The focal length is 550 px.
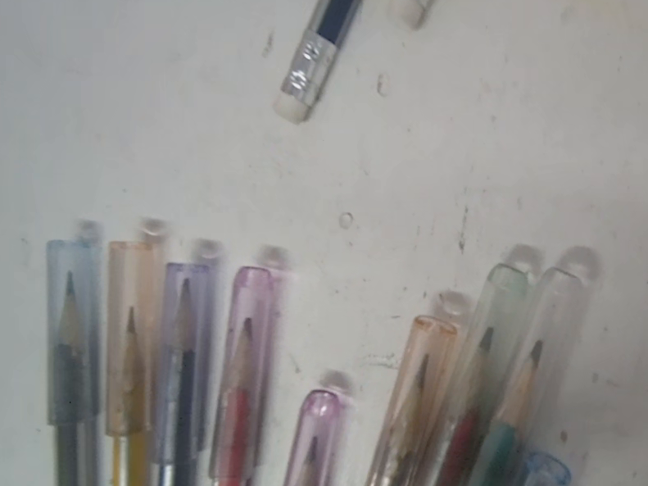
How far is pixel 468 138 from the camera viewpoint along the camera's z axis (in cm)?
11.7

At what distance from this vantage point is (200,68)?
0.16 m

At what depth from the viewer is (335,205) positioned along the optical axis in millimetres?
135

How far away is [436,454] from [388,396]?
1.6cm

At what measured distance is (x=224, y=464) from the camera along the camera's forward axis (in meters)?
0.14

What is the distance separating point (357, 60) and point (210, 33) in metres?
0.05

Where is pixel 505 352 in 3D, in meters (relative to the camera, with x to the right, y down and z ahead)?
(0.038, 0.021, 0.108)

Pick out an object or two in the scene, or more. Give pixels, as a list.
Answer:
- clear tinted cover (182, 352)

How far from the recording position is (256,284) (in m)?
0.14

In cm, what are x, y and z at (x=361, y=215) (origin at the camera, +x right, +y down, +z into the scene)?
(1.0, -0.6, 13.1)

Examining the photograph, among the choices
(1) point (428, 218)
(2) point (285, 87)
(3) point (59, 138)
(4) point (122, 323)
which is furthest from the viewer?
(3) point (59, 138)

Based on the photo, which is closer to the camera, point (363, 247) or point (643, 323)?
point (643, 323)

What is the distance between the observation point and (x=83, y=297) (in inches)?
7.08

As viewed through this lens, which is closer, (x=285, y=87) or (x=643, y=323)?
(x=643, y=323)

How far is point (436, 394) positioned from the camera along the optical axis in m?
0.12

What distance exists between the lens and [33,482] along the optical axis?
18.7 centimetres

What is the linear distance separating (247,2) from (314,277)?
70mm
